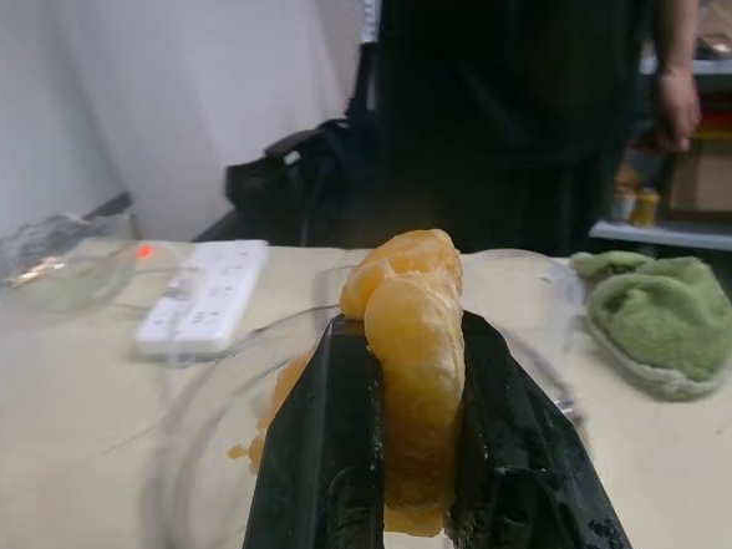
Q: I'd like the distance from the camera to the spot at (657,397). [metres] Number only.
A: 0.358
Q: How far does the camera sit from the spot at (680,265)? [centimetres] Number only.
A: 38.7
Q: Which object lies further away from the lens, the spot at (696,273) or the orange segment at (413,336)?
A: spot at (696,273)
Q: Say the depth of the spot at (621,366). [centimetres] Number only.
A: 38.7
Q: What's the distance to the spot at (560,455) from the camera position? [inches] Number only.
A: 2.4
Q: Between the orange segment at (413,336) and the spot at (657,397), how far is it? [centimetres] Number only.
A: 36.7
